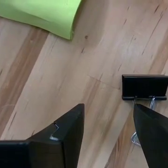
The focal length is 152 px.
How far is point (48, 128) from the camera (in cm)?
6.8
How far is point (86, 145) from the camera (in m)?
0.120
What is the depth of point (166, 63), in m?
0.119
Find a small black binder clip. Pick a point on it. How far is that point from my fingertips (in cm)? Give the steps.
Where the fingertips would meet: pixel (111, 111), depth ~ 11.0 cm
Small black binder clip: pixel (146, 87), depth ~ 11.1 cm
Ahead = object depth - fingertip depth = 11.1 - 11.0 = 0.1 cm
Right of the fingertips ~ 2.5 cm
Down from the fingertips ~ -1.7 cm
Distance = sqrt(ahead**2 + right**2 + down**2) = sqrt(0.1**2 + 2.5**2 + (-1.7)**2) = 3.0 cm
